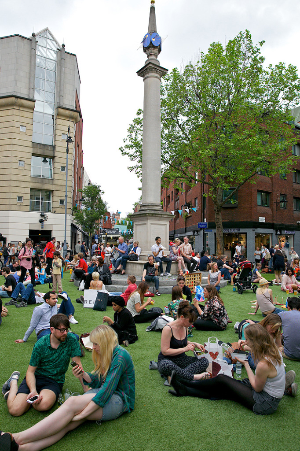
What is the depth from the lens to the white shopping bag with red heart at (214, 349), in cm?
457.8
